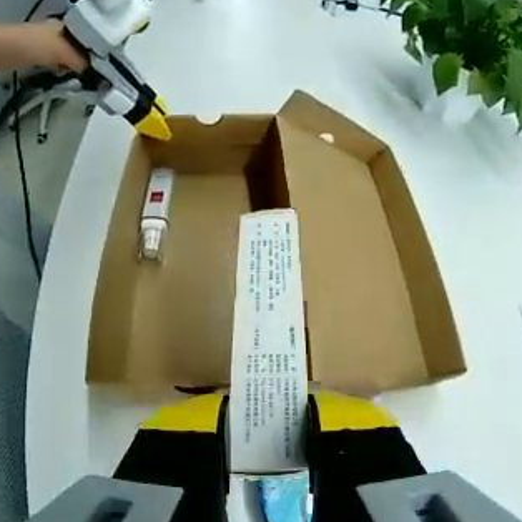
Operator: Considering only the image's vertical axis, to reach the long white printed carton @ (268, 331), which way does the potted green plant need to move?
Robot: down
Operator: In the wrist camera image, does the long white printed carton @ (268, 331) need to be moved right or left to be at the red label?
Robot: left
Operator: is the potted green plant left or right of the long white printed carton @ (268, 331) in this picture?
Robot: right
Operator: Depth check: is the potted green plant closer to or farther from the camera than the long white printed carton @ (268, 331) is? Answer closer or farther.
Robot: farther
